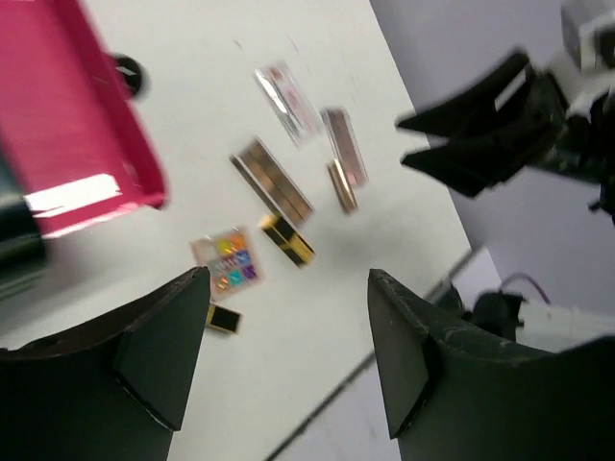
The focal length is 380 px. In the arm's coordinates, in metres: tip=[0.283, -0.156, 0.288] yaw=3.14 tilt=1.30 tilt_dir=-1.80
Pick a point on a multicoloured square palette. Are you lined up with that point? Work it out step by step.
Multicoloured square palette: pixel (227, 254)
Spot straight below the gripper: (112, 325)
Error right in the image ≈ 0.110 m
Error up in the image ≈ 0.088 m
Image right, in the arm's axes = (cos(yaw), sin(yaw)) = (cos(3.14), sin(3.14)) = (-1.000, 0.002)
Image up, in the arm's axes = (-sin(yaw), cos(yaw)) = (-0.002, -1.000)
Move = error right · image right + error up · image up = 0.110 · (-1.000, 0.002) + 0.088 · (-0.002, -1.000) = (-0.110, -0.088) m
Goal = tip + move = (0.283, -0.156) + (-0.110, -0.088) = (0.173, -0.244) m
Length of the move = √((-0.110)² + (-0.088)²) = 0.141 m
Lined up (within 0.02 m)? 0.141 ≥ 0.02, so no
